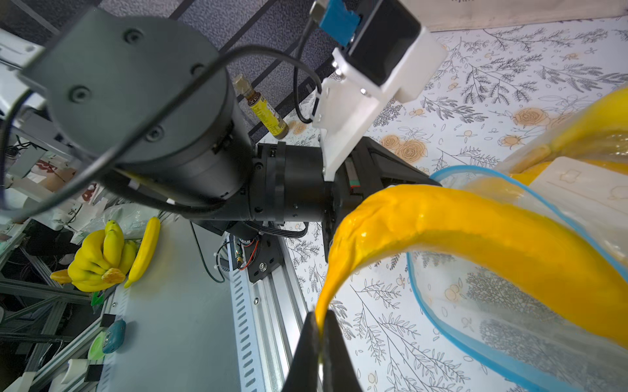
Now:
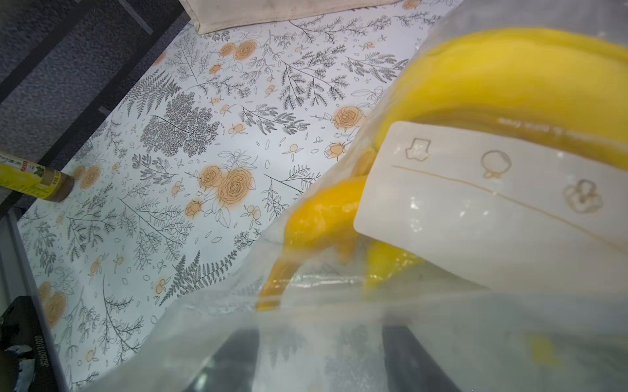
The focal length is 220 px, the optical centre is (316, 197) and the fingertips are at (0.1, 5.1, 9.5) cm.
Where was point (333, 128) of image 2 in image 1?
[511, 123]
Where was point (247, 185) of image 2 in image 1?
[420, 153]
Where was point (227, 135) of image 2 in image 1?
[407, 115]
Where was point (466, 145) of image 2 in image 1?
out of view
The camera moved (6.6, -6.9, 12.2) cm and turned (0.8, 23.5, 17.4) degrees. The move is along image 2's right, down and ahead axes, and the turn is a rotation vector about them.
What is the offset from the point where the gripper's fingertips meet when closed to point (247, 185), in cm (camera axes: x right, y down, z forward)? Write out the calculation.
Same point in image 1: (420, 153)
Lens distortion: small
With the camera's turn undone = (420, 153) rotated by (-0.8, -23.5, -17.4) degrees = (309, 146)
Disparity in x = 309 - 247 = 62 px
Pixels from centre = 309 - 316 = -7 px
Depth = (focal length · move right - pixels from centre · move ahead) / disparity = (220 · 6.6 - (-7) · 12.2) / 62 = (1452 - (-85.4)) / 62 = 1537.4 / 62 = 24.8 cm
Right of the camera = (x - centre x) · depth / focal length = (247 - 316) · 24.8 / 220 = -7.8 cm
Down from the camera = (y - centre y) · depth / focal length = (185 - 197) · 24.8 / 220 = -1.4 cm
From the fingertips = (right, down, depth) - fingertips = (-7.8, -1.4, 24.8) - (0.1, 5.1, 9.5) = (-7.9, -6.5, 15.3) cm
Between the fingers? no
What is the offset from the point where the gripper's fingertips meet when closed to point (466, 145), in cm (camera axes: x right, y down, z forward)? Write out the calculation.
Same point in image 1: out of view, so can't triangulate
Depth by eye ≈ 10.3 cm
Right of the camera = (x - centre x) · depth / focal length = (466 - 316) · 10.3 / 220 = 7.0 cm
Down from the camera = (y - centre y) · depth / focal length = (145 - 197) · 10.3 / 220 = -2.4 cm
From the fingertips = (right, down, depth) - fingertips = (7.0, -2.4, 10.3) - (0.1, 5.1, 9.5) = (6.9, -7.5, 0.8) cm
Between the fingers? no
